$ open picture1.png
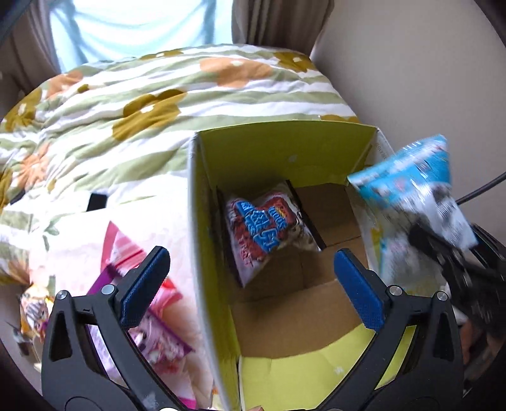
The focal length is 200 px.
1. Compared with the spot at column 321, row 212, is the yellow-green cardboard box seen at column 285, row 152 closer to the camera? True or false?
true
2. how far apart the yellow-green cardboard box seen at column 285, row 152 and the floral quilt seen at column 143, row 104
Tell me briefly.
That's roughly 0.700 meters.
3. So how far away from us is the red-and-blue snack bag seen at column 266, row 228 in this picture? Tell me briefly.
I'd estimate 0.218 meters.
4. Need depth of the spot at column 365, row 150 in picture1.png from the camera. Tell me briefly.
That's 0.280 meters.
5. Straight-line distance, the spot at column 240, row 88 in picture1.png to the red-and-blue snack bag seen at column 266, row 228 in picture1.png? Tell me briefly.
0.735 meters
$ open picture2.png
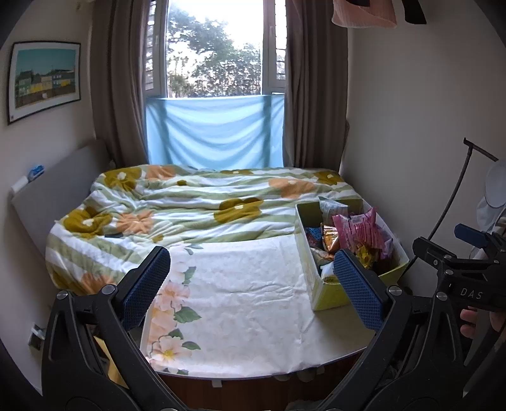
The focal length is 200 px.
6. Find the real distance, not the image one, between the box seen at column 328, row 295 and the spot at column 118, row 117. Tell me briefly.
~1.843 meters
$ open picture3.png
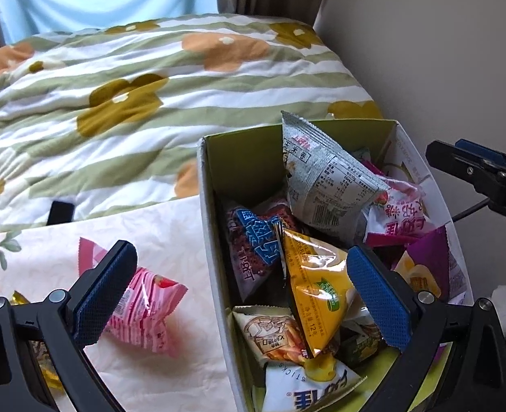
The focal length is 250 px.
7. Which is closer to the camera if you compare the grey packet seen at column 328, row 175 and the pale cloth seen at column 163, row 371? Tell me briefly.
Looks like the grey packet.
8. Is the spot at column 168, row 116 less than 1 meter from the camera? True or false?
true
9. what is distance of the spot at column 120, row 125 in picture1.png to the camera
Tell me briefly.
That's 0.601 meters.
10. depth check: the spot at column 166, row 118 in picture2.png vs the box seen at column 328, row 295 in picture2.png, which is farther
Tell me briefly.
My answer is the spot at column 166, row 118 in picture2.png.
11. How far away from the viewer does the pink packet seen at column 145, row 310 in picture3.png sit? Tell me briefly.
It's about 0.225 meters away.
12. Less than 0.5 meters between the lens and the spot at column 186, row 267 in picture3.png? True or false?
true
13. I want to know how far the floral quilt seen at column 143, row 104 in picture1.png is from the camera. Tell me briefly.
The depth is 0.644 meters.
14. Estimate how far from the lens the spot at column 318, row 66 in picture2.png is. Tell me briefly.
About 1.278 meters from the camera.
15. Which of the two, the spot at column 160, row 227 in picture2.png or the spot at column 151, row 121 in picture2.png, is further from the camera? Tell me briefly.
The spot at column 151, row 121 in picture2.png is further.
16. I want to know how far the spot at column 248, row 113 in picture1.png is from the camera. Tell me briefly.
Roughly 0.711 meters from the viewpoint.
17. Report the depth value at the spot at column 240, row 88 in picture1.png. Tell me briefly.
Close to 0.755 meters.
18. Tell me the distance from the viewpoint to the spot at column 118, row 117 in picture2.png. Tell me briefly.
Approximately 1.286 meters.
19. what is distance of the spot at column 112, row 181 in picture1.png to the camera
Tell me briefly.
About 0.516 meters from the camera.
